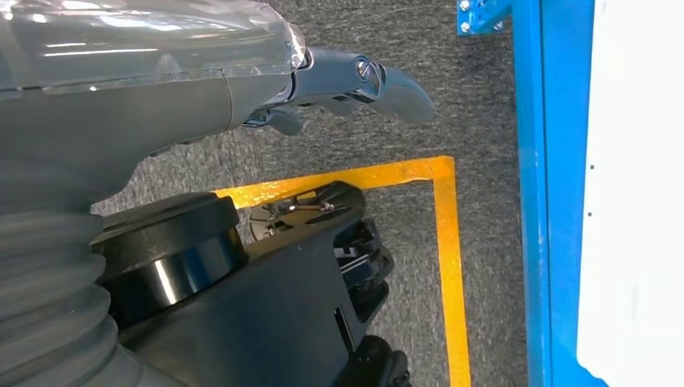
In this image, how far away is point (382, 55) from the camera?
2.023 feet
